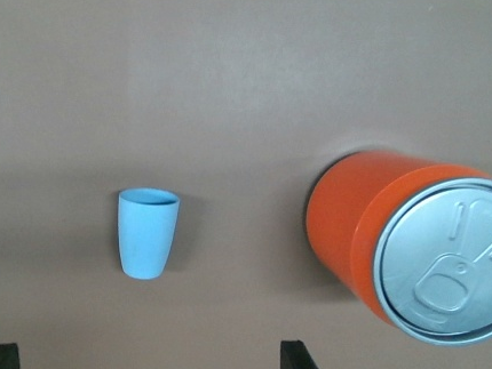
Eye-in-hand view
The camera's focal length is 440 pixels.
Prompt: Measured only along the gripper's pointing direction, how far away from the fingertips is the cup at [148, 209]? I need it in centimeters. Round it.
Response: 38 centimeters.

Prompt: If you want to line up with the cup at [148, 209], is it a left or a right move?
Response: Left.

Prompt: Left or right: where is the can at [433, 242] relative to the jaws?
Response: Right.

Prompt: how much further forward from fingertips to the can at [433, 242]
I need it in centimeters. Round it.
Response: 24 centimeters.

